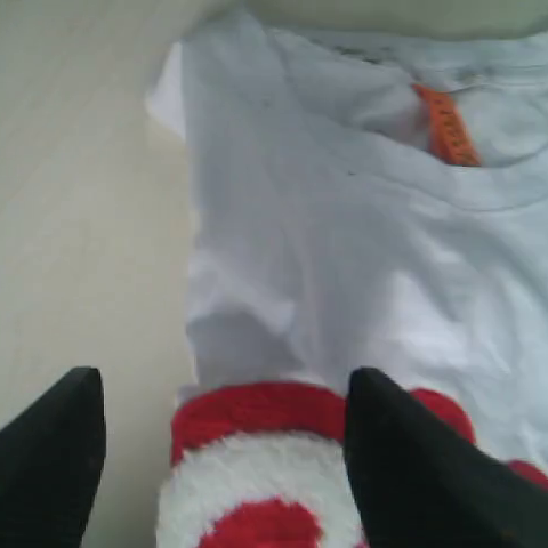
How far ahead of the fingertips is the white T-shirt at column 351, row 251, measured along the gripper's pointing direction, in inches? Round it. 4 in
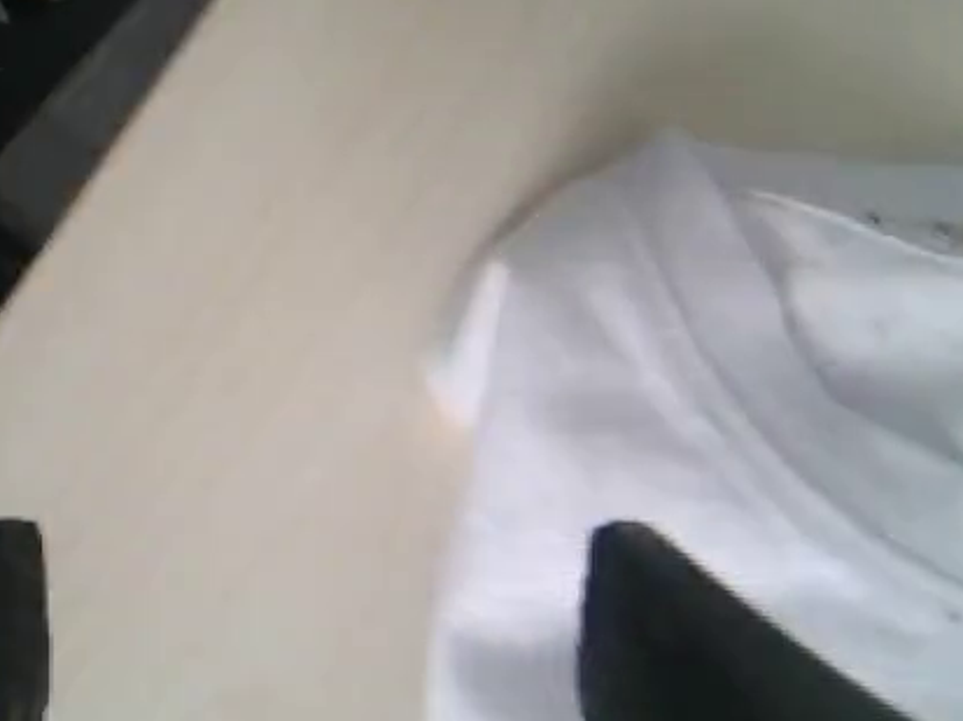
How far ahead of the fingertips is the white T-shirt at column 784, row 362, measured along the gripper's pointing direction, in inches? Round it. 3 in
